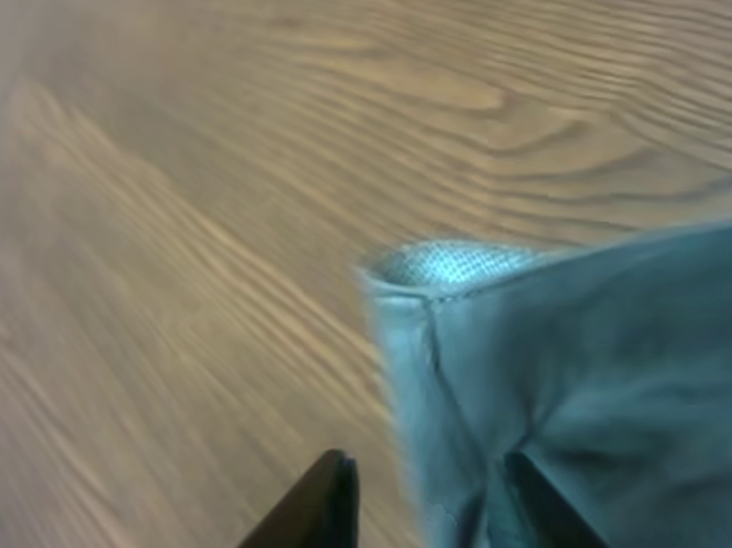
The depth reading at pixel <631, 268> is 0.208 m.
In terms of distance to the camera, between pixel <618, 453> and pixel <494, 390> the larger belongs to pixel <494, 390>.
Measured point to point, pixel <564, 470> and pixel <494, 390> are 0.038 m apart.
